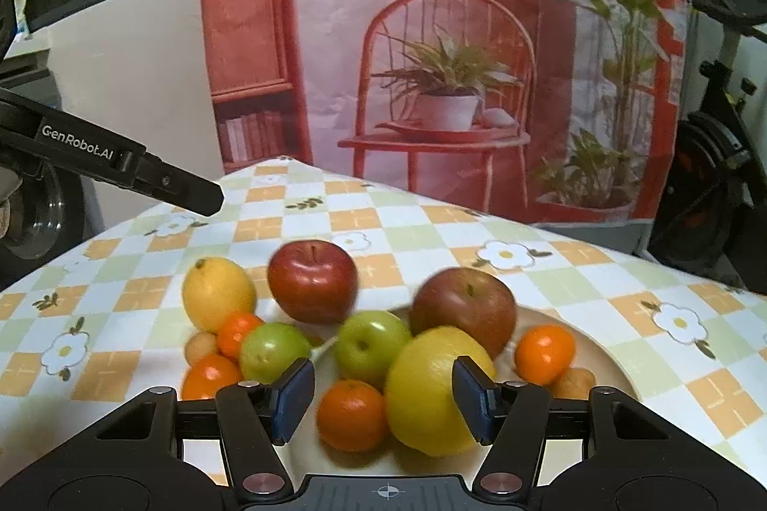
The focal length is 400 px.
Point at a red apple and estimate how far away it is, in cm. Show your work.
Pixel: (313, 284)
Edges: (268, 281), (357, 281)
Size in the image = 357 − 268 = 89 px
Real size ≈ 6.4 cm
Depth = focal length × real size ÷ size in the image = 400 × 6.4 ÷ 89 = 28.8 cm
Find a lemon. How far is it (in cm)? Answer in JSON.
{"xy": [424, 418], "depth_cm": 17.2}
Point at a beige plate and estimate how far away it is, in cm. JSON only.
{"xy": [307, 455], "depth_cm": 18.9}
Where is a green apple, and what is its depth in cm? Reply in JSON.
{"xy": [271, 347], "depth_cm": 22.0}
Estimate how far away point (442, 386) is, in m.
0.17
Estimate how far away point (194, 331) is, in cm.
29.5
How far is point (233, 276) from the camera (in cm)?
26.7
